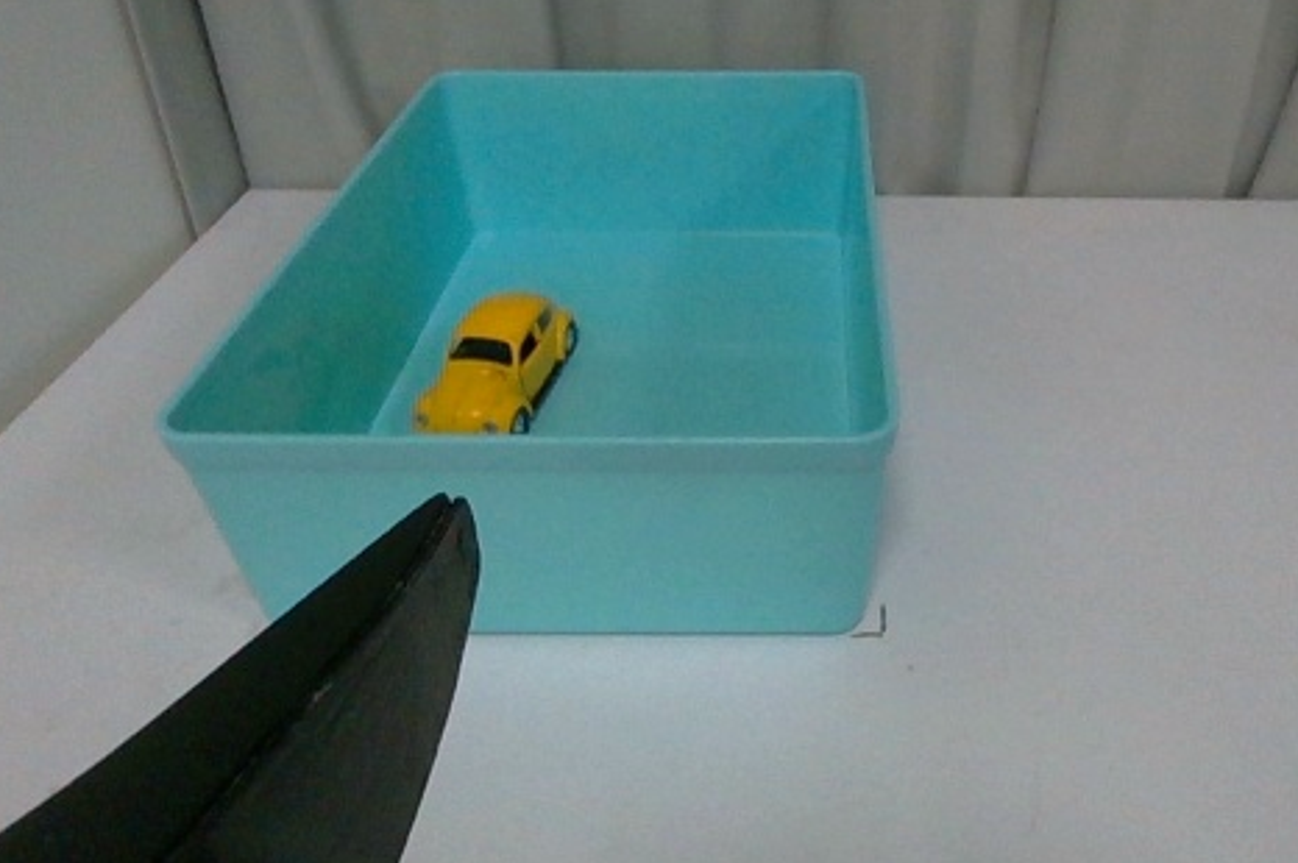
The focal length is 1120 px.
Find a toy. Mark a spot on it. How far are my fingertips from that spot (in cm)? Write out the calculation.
Where the fingertips would meet: at (904, 503), depth: about 10.2 cm
Toy: at (513, 338), depth: about 48.9 cm
Ahead = object depth - fingertip depth = 48.9 - 10.2 = 38.7 cm
Right of the fingertips: about -13.8 cm
Down from the fingertips: about 0.9 cm
Straight-line distance = sqrt(ahead^2 + right^2 + down^2) = sqrt(38.7^2 + (-13.8)^2 + 0.9^2) = 41.1 cm
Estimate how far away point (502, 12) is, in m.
0.610
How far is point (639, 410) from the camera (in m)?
0.511
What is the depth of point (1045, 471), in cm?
48.4
